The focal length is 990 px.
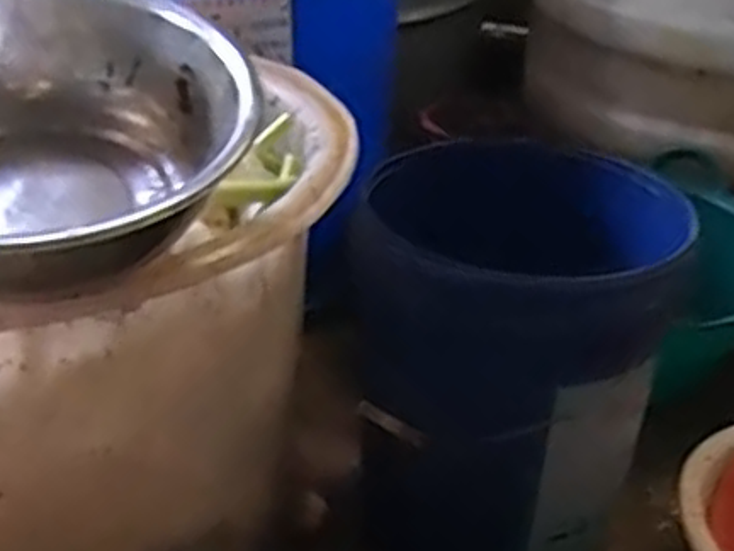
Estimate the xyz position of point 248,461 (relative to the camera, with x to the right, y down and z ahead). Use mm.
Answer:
(-99, 156, 831)

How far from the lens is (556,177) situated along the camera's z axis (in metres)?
1.004

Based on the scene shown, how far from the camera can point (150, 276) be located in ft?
2.027

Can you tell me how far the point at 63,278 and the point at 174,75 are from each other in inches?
7.65

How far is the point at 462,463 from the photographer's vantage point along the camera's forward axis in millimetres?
895

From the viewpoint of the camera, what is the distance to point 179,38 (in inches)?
27.26

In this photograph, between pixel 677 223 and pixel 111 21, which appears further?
pixel 677 223

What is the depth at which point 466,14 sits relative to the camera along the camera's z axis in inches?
74.01

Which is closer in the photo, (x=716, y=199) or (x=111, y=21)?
(x=111, y=21)

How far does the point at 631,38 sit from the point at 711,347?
575mm

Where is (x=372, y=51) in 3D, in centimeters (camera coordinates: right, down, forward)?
(0.8, -31.7, 139.7)

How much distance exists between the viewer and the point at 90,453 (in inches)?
28.09

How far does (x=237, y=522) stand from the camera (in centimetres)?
85.3

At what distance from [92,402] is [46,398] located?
0.035 meters

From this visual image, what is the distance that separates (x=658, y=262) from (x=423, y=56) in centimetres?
104.2

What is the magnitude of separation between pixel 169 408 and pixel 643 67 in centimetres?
107.4

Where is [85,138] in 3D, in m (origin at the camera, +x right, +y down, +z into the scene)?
(-0.206, -0.100, 0.712)

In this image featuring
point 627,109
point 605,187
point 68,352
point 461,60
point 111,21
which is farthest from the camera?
point 461,60

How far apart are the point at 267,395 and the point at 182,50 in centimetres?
29.2

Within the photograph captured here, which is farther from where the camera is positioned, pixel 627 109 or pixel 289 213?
pixel 627 109

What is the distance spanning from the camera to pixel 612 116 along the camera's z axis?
1.632m

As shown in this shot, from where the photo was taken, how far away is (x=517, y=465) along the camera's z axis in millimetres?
884

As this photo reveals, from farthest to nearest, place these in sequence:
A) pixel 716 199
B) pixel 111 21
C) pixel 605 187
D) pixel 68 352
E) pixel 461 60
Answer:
pixel 461 60
pixel 716 199
pixel 605 187
pixel 111 21
pixel 68 352
